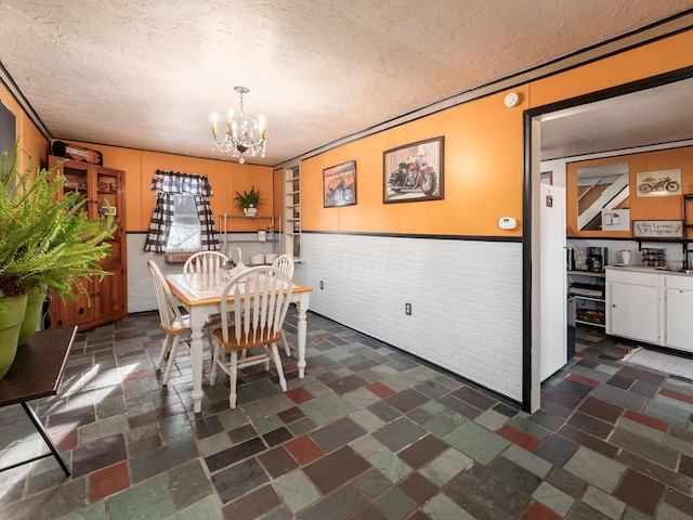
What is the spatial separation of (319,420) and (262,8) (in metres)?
2.44

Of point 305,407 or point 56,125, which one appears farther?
point 56,125

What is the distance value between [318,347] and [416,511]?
83.5 inches

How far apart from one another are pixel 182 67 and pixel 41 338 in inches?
77.6

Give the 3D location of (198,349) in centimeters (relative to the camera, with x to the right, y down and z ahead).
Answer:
(-102, 62, 230)

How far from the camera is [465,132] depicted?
2727mm

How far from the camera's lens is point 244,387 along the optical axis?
264 cm

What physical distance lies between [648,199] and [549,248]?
2480 millimetres

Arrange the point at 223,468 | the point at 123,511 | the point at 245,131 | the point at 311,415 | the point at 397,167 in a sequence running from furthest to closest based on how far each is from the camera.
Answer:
the point at 397,167
the point at 245,131
the point at 311,415
the point at 223,468
the point at 123,511

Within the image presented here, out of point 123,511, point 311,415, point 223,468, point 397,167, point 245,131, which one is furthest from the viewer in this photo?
point 397,167

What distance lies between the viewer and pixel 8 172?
0.98 m

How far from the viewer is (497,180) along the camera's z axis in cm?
251

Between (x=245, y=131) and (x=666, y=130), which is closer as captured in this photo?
(x=245, y=131)

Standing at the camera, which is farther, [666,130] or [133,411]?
[666,130]

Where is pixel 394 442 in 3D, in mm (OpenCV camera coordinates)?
(288, 1092, 1985)

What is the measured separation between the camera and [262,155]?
10.6ft

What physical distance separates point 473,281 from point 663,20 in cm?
184

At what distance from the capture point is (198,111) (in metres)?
3.22

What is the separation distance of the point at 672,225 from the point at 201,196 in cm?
629

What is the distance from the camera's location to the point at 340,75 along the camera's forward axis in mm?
2490

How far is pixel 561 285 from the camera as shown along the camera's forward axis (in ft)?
9.53

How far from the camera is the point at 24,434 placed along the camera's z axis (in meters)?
2.04

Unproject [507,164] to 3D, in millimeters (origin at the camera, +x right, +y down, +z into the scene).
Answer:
(1184, -706, 2443)
